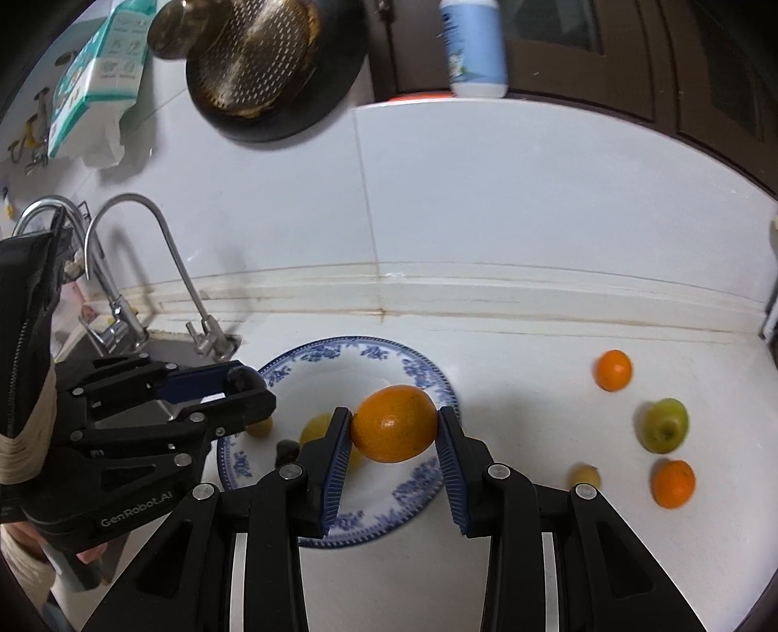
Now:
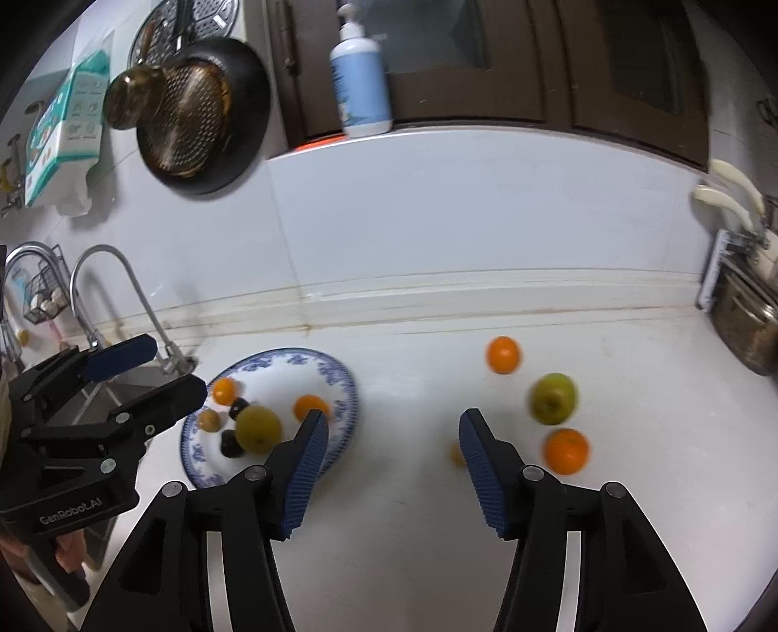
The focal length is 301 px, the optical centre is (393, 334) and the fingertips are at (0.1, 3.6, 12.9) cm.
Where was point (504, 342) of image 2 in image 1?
[618, 356]
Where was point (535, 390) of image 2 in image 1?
[648, 415]
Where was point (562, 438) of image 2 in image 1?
[675, 470]
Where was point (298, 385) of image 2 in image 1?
[377, 385]
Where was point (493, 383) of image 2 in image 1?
[599, 401]
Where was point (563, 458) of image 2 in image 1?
[673, 491]
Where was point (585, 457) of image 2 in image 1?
[692, 491]
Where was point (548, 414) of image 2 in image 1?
[662, 443]
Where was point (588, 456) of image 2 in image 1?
[693, 490]
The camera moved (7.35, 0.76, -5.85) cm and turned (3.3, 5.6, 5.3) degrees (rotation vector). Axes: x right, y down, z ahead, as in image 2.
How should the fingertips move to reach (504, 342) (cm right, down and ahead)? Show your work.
In image 1: (618, 356)
Lens distortion: too large to triangulate
Depth ≈ 30.2 cm
Right of the camera ≈ 11.8 cm
Down from the camera ≈ 0.8 cm
Offset = (right, down, depth) - fingertips = (11.8, 0.8, 30.2) - (0.1, 3.6, 12.9) = (11.7, -2.8, 17.3) cm
Between the fingers? no
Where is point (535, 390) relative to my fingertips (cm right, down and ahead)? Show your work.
In image 1: (648, 415)
Lens distortion: too large to triangulate
Depth ≈ 25.2 cm
Right of the camera ≈ 13.1 cm
Down from the camera ≈ 5.2 cm
Offset = (right, down, depth) - fingertips = (13.1, 5.2, 25.2) - (0.1, 3.6, 12.9) = (13.0, 1.6, 12.3) cm
Between the fingers? no
